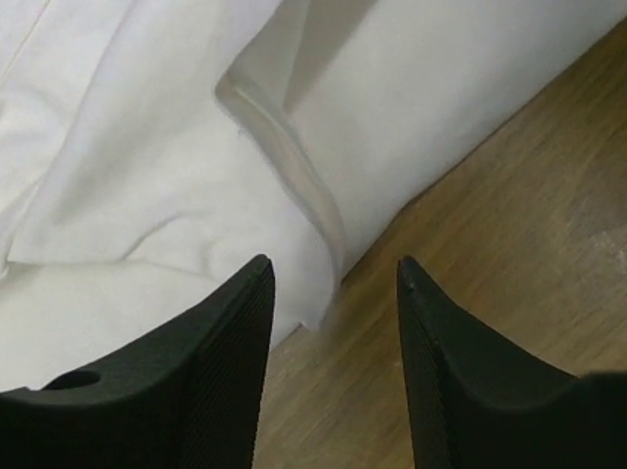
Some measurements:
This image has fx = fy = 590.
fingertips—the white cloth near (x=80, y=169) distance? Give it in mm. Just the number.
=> 80
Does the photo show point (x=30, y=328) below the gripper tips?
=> yes
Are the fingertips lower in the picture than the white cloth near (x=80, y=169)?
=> yes
